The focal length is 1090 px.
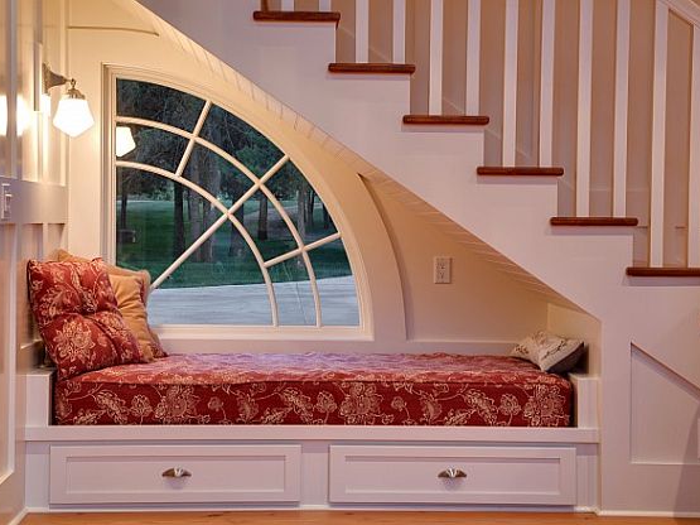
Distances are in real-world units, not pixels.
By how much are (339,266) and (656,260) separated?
1437 mm

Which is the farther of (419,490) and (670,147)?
(670,147)

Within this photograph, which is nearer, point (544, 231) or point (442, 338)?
point (544, 231)

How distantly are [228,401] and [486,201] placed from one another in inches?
44.0

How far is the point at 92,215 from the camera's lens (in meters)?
4.51

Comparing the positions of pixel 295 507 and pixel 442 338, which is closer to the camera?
pixel 295 507

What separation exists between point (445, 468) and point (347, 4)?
75.3 inches

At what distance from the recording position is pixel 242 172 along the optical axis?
15.3 ft

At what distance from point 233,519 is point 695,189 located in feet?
6.37

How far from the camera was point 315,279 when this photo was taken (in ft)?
15.4

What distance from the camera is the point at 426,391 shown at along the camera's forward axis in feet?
12.5

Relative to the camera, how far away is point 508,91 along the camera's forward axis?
12.1ft

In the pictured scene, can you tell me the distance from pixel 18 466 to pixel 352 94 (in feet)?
5.45

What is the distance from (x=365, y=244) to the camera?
15.0ft

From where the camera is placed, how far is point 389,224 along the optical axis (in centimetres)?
461

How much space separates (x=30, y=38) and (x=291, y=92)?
956 mm

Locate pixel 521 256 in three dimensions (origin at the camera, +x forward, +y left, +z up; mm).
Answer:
(3736, -585, 19)

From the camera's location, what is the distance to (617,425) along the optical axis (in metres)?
3.78

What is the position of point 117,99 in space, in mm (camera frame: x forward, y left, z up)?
(4608, 979, 689)

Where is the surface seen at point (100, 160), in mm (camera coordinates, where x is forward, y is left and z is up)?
(4514, 1032, 420)

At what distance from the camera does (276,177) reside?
4.68 metres
